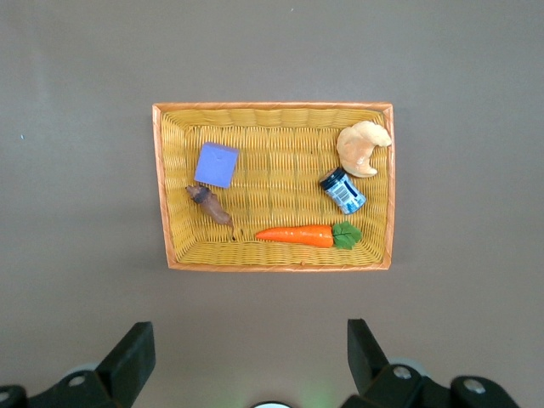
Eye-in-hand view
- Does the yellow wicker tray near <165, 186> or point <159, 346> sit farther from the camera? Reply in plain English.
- Point <159, 346> lies farther out.
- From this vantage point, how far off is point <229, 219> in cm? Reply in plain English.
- Somewhere near 57.8 cm.
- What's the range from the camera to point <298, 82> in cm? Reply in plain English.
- I'd estimate 58.3 cm.
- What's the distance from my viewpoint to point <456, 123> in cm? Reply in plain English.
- 59.1 cm, roughly.
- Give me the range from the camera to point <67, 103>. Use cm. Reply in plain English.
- 59.5 cm from the camera.
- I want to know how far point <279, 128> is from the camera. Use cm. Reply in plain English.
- The camera is 59.1 cm from point <279, 128>.
